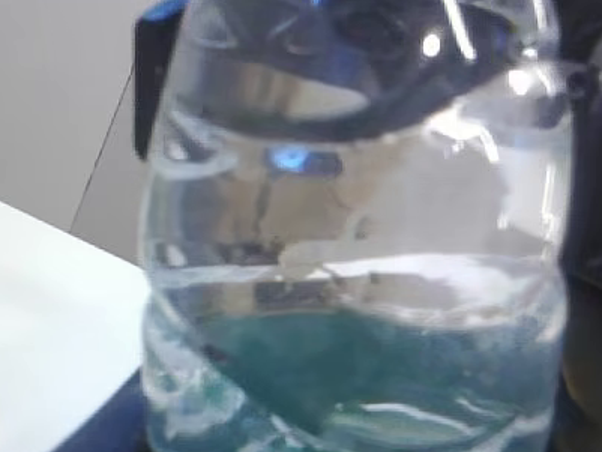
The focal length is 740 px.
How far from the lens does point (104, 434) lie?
93 millimetres

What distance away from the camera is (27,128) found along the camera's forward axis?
1.986m

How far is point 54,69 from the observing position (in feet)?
6.274

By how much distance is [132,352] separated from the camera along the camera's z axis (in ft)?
2.014

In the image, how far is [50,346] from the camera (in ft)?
1.896

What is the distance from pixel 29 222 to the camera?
0.742 m

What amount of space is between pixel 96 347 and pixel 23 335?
56 millimetres

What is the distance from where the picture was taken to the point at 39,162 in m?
2.028

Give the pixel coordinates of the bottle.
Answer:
(353, 248)

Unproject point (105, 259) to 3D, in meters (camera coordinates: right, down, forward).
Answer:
(-0.193, 0.033, 0.740)

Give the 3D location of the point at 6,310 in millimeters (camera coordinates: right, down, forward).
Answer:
(-232, 66, 596)

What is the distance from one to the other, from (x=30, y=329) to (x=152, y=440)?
1.750 ft

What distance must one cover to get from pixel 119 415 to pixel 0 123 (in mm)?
2060

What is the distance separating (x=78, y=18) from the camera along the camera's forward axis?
6.073ft
